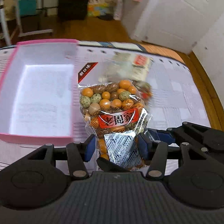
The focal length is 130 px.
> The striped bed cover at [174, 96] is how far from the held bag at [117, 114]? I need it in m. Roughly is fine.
0.39 m
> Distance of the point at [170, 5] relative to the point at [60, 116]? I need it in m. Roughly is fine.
1.37 m
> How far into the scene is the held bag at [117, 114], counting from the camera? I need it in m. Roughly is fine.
0.15 m
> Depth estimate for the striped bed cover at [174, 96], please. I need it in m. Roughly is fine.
0.46 m
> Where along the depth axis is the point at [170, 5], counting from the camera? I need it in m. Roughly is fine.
0.84 m
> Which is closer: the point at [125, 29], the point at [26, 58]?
the point at [26, 58]
